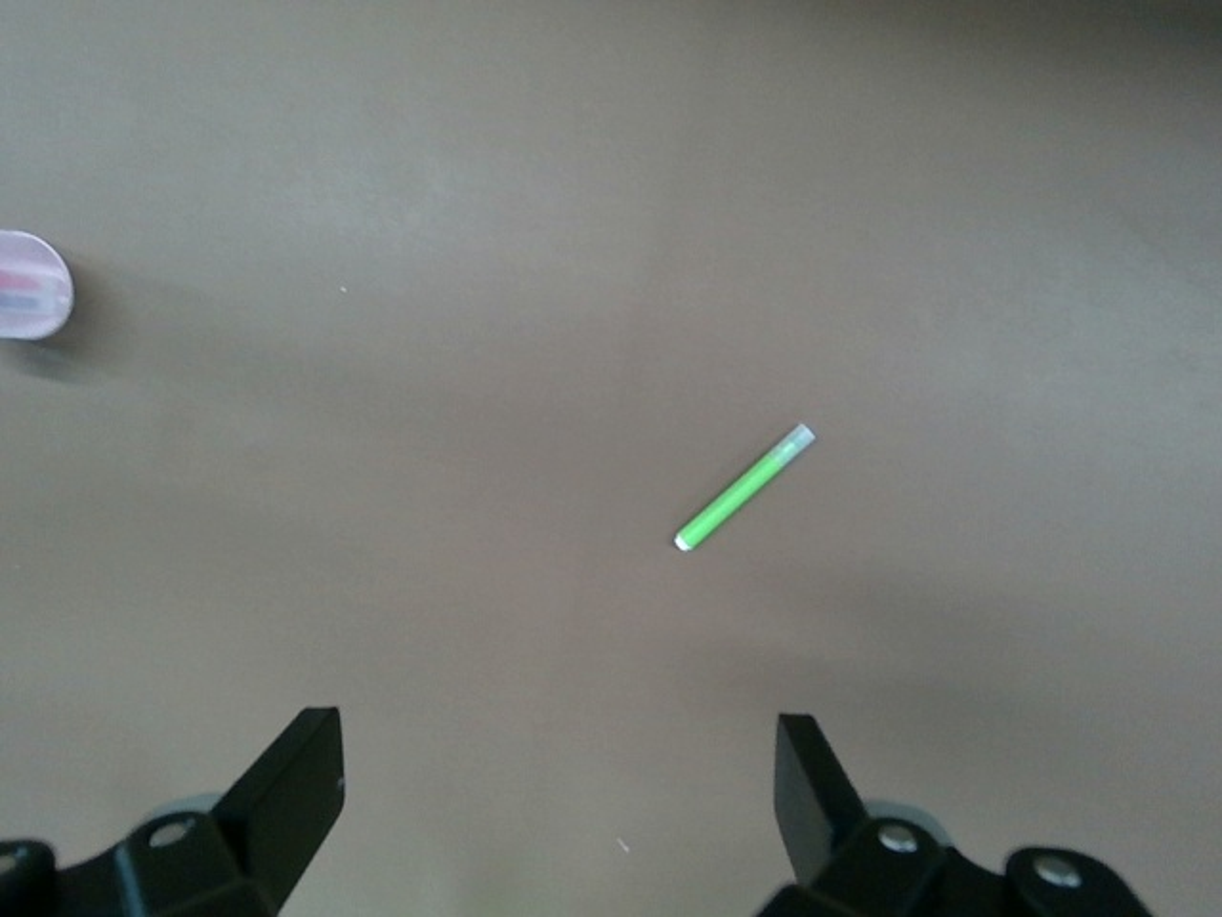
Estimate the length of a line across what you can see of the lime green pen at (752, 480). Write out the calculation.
Actual size: about 13.3 cm
Edges: (678, 547), (809, 430)
Apparent size = sqrt((809 - 678)^2 + (547 - 430)^2) = 176 px
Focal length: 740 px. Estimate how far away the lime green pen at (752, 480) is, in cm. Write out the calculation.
Depth = focal length * actual size / apparent size = 740 * 13.3 / 176 = 55.9 cm
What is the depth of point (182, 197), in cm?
56.2
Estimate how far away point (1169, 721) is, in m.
0.58
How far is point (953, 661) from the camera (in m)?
0.58
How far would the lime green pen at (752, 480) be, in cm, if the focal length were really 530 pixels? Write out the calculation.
Depth = focal length * actual size / apparent size = 530 * 13.3 / 176 = 40.1 cm
